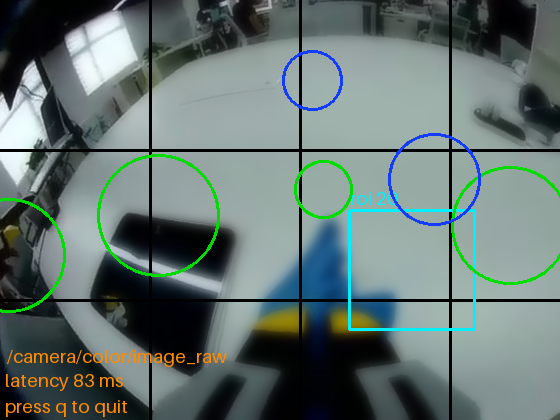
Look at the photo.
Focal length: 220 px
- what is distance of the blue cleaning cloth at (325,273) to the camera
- It's about 10.1 centimetres away.
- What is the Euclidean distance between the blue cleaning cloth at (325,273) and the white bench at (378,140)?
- About 24.2 centimetres.
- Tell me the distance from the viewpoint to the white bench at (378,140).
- It's about 27.4 centimetres away.
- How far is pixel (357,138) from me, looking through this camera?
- 28.4 centimetres or so.
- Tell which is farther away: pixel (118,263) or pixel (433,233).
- Pixel (118,263), by depth.
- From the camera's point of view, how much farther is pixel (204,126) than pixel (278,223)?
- Depth difference is 17.8 centimetres.
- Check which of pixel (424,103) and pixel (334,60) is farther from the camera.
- The farther one is pixel (334,60).
